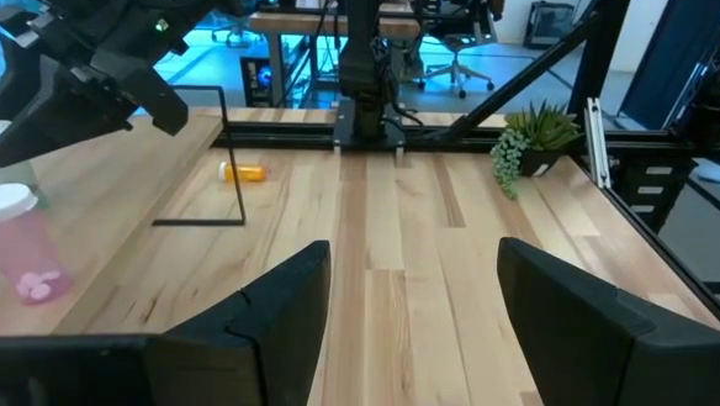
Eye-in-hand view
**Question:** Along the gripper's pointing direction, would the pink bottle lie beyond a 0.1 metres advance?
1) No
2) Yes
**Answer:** 1) No

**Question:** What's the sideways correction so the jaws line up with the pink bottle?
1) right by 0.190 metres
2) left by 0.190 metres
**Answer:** 2) left by 0.190 metres

